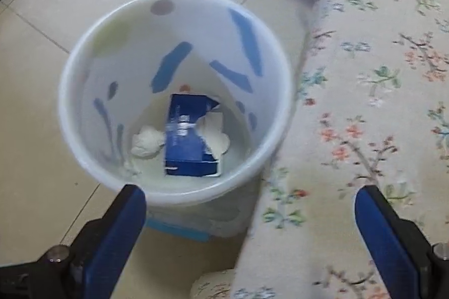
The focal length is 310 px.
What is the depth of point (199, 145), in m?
0.368
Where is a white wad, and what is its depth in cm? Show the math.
Position in the image: (146, 142)
Edges: (145, 159), (150, 126)
Apparent size = √((150 − 145)² + (159 − 126)²) = 33 px
Real size ≈ 4.1 cm
Depth = focal length × real size / apparent size = 310 × 4.1 / 33 = 38.5 cm
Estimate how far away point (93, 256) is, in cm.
6.9
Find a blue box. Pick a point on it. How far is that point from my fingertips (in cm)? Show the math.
Where the fingertips would meet: pixel (249, 190), depth ≈ 13.1 cm
Blue box: pixel (189, 140), depth ≈ 36.9 cm
Forward = object depth − fingertip depth = 36.9 − 13.1 = 23.8 cm
Right of the fingertips ≈ -7.3 cm
Down from the fingertips ≈ 0.2 cm
Total distance = √(forward² + right² + down²) = √(23.8² + (-7.3)² + 0.2²) = 24.9 cm
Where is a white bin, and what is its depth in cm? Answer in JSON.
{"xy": [71, 104], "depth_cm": 21.2}
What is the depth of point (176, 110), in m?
0.383
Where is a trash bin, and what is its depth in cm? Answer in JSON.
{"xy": [192, 225], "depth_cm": 35.0}
